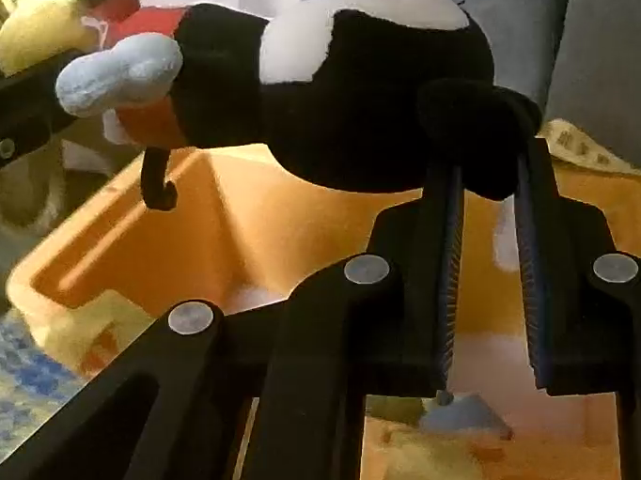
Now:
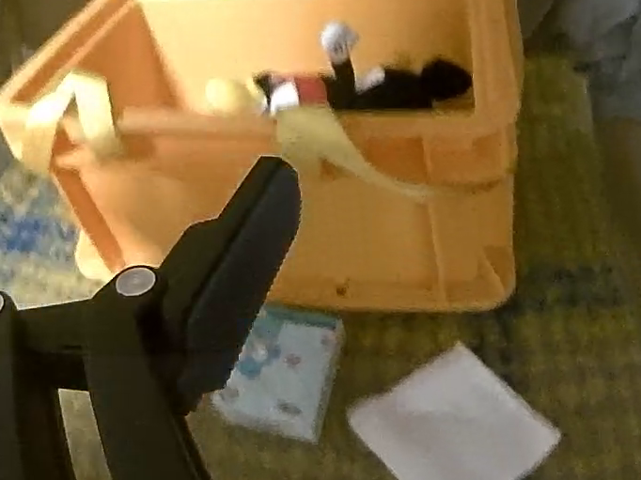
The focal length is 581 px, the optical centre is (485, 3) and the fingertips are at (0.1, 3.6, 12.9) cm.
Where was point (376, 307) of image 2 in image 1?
out of view
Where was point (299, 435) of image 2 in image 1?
out of view
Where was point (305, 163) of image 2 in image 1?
out of view
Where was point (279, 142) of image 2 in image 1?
[391, 467]
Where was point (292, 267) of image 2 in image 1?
out of view
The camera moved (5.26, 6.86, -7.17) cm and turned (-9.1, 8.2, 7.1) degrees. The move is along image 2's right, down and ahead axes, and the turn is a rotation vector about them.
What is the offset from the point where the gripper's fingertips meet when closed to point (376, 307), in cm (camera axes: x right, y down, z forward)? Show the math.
In image 1: out of view, so can't triangulate
Estimated depth ≈ 28.8 cm
Right of the camera ≈ -6.1 cm
Down from the camera ≈ 17.0 cm
From the fingertips = (right, down, depth) − fingertips = (-6.1, 17.0, 28.8) − (0.1, 3.6, 12.9) = (-6.2, 13.4, 15.9) cm
Would the fingertips close on that exact spot? no
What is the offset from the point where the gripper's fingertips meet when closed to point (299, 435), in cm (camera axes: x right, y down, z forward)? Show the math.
In image 1: out of view, so can't triangulate
Estimated depth ≈ 20.6 cm
Right of the camera ≈ -8.8 cm
Down from the camera ≈ 20.3 cm
From the fingertips = (right, down, depth) − fingertips = (-8.8, 20.3, 20.6) − (0.1, 3.6, 12.9) = (-8.9, 16.7, 7.7) cm
Would the fingertips close on that exact spot? no
